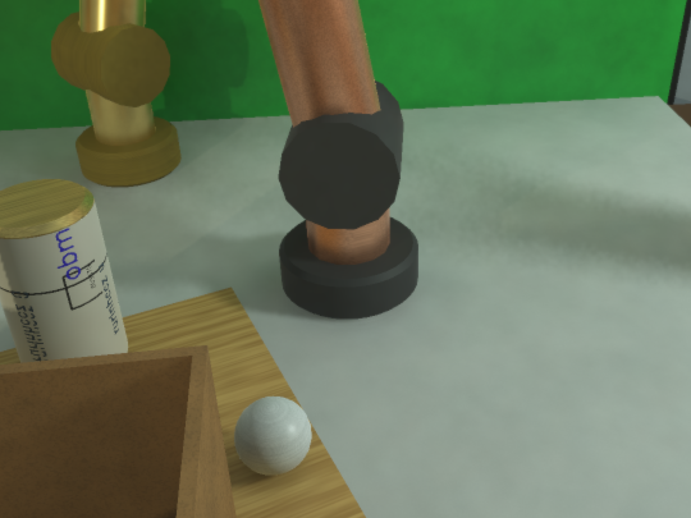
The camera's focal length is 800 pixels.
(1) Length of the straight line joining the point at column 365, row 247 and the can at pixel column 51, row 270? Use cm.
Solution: 20.5
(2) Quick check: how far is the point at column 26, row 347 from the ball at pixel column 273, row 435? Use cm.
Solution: 17.6
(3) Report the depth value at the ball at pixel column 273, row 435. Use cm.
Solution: 42.9
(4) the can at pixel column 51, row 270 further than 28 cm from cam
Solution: yep
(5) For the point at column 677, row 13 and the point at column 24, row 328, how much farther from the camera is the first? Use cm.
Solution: 34.8
